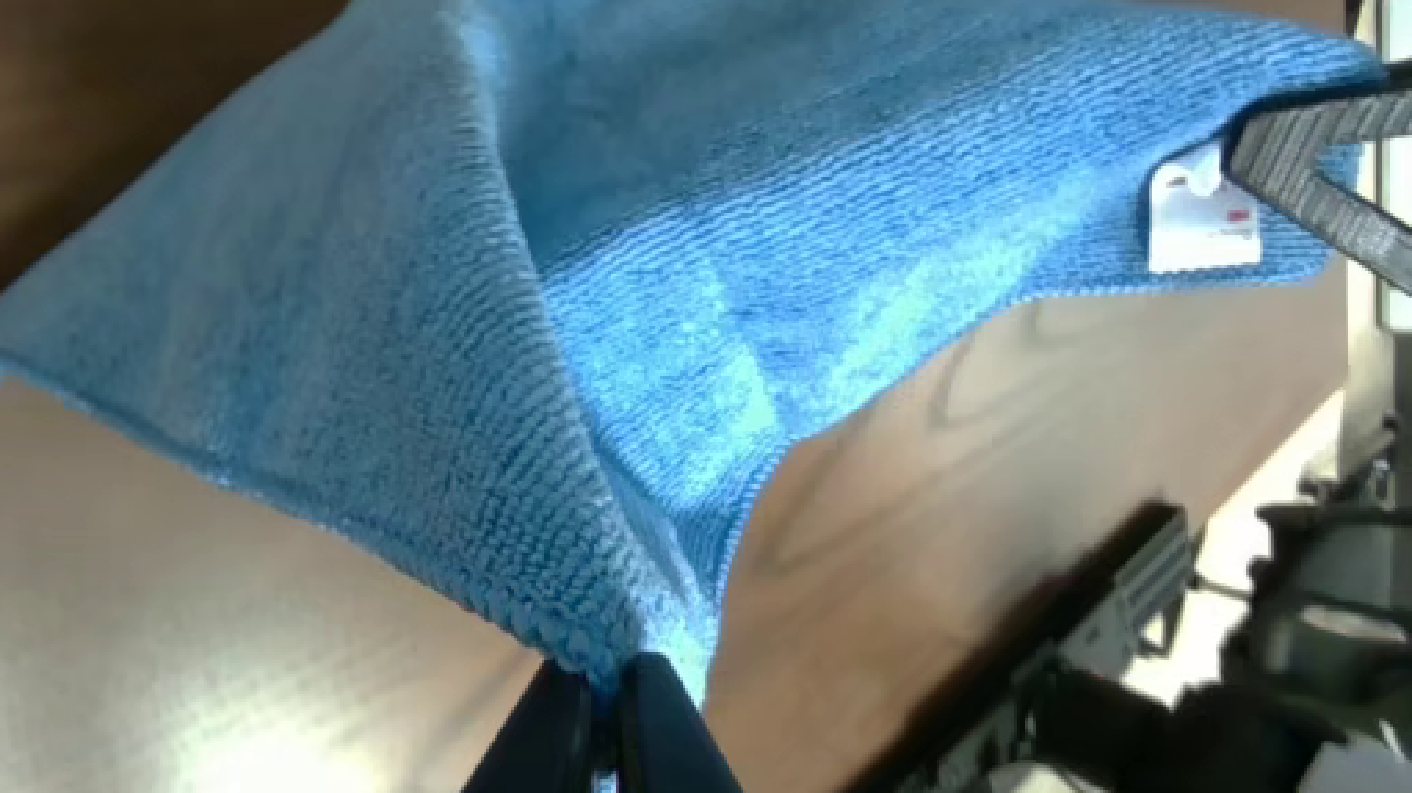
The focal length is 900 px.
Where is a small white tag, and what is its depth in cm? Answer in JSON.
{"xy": [1206, 211], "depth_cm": 19.2}
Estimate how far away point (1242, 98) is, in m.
0.180
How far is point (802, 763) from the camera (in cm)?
47.4
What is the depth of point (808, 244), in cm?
17.2
